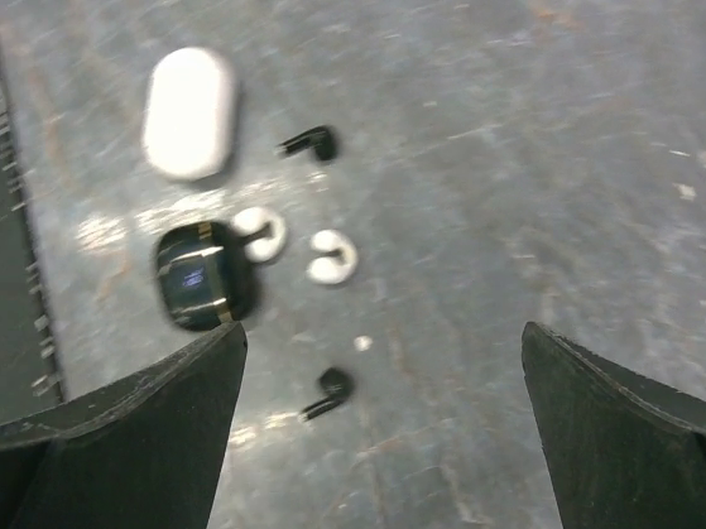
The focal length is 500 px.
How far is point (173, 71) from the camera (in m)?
0.244
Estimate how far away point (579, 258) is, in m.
0.271
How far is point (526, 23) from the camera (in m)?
0.284
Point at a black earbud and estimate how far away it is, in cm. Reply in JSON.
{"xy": [336, 384], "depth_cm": 24.8}
